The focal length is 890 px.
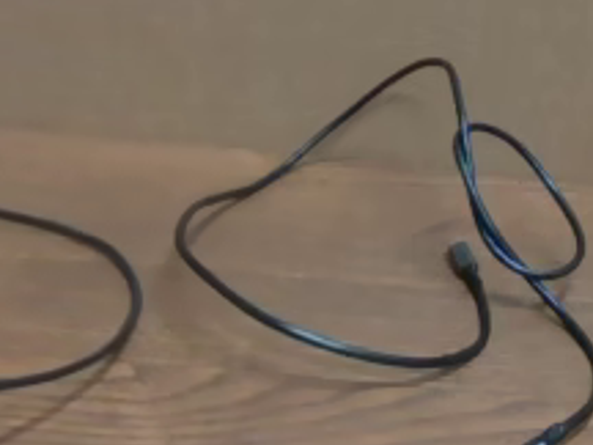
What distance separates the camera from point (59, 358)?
1.335ft

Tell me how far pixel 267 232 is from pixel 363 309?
9.5 centimetres

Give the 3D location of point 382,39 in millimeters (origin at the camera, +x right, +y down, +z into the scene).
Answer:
(58, -118, 590)

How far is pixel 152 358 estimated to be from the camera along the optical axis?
0.41m

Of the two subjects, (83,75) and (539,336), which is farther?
(83,75)

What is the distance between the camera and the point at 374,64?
1.961 feet

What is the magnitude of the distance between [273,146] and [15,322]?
248 millimetres

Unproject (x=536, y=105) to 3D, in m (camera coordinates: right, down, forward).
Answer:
(0.164, -0.079, 0.597)

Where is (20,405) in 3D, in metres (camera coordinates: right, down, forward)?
(-0.110, 0.075, 0.377)

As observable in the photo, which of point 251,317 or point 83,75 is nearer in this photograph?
point 251,317

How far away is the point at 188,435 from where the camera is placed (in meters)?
0.36

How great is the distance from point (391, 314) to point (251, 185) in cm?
15.6

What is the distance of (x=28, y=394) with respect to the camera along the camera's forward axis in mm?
384

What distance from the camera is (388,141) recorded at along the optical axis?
0.62 meters

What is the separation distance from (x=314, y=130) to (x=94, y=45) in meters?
0.15

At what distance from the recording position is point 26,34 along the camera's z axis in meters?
0.61

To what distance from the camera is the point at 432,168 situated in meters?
0.61

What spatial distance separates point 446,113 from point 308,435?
1.000ft

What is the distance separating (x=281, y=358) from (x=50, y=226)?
0.17 meters

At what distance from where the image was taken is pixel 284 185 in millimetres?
579
